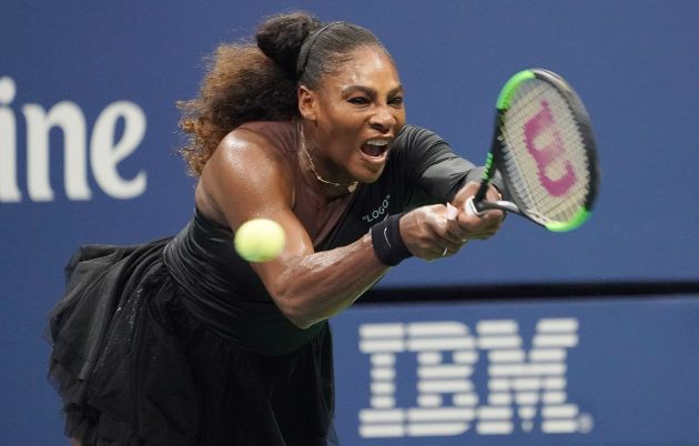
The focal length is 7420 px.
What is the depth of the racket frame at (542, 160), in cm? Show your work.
Edges: (561, 76), (527, 218)
Physical span ≈ 22.9 cm
Span in the image = √((561 - 527)² + (218 - 76)²) = 146 px
Distance = focal length · physical span / span in the image = 7420 · 22.9 / 146 = 1163.8 cm
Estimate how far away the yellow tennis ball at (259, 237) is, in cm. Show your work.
Edges: (233, 241), (285, 241)
Physical span ≈ 8.3 cm
Span in the image = 285 - 233 = 52 px
Distance = focal length · physical span / span in the image = 7420 · 8.3 / 52 = 1184.3 cm
